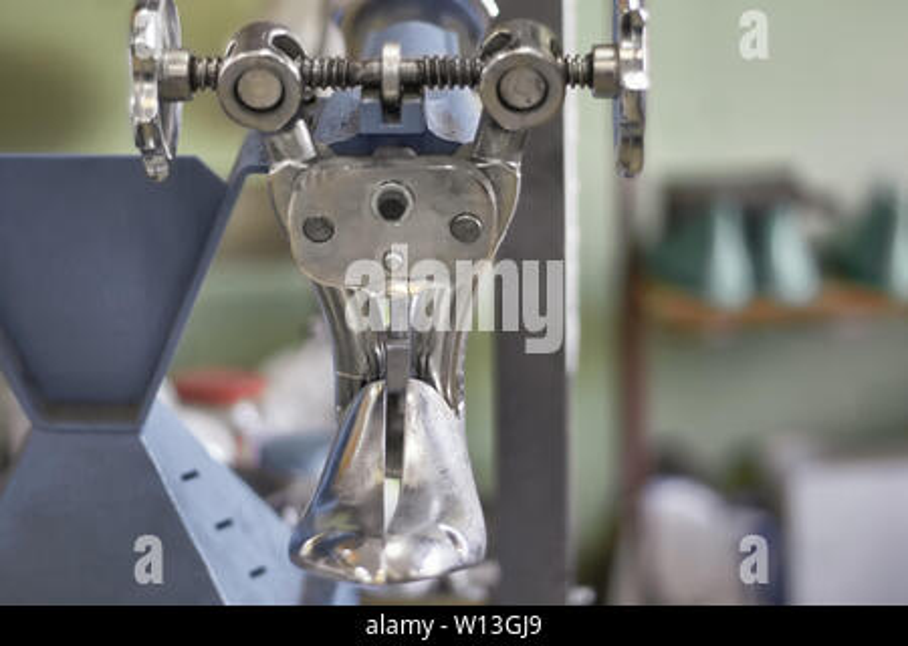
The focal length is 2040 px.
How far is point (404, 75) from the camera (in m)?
0.977
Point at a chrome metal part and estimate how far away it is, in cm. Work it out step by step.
Pixel: (392, 212)
Opposite edges: (287, 223), (515, 202)
Apparent size = √((515 - 287)² + (223 - 202)²) = 229 px
Physical size ≈ 11.0 cm
Depth = focal length · physical size / apparent size = 2040 · 11.0 / 229 = 98.0 cm
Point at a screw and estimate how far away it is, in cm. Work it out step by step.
Pixel: (406, 71)
Opposite edges: (192, 75), (592, 71)
Apparent size = √((592 - 192)² + (75 - 71)²) = 400 px
Physical size ≈ 19.0 cm
Depth = focal length · physical size / apparent size = 2040 · 19.0 / 400 = 96.9 cm
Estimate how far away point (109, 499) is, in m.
1.169
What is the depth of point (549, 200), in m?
1.222
